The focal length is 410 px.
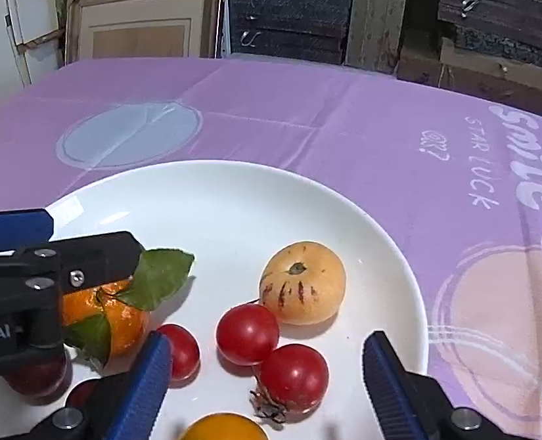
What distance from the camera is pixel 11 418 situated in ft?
0.522

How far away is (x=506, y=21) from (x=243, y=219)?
3.665 feet

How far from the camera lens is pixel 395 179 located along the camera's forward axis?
0.339 meters

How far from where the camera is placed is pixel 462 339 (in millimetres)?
214

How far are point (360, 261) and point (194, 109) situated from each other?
0.304m

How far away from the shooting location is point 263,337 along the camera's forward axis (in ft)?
0.596

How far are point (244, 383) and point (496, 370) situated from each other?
14.4 centimetres

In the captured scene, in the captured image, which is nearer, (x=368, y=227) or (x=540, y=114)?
(x=368, y=227)

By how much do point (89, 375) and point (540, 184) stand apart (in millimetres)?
417

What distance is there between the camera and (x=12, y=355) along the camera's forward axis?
78 millimetres

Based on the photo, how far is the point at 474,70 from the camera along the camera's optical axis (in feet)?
3.370

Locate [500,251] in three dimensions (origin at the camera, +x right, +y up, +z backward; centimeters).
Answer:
(17.4, -2.2, -27.0)

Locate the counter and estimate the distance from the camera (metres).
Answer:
[502,122], 0.446 metres

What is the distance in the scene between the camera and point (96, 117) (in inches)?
17.82

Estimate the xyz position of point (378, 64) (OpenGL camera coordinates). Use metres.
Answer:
(0.337, 0.493, -1.179)

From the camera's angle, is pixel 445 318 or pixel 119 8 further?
pixel 119 8

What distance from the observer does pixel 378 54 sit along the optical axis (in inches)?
45.92

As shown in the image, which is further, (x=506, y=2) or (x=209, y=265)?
(x=506, y=2)
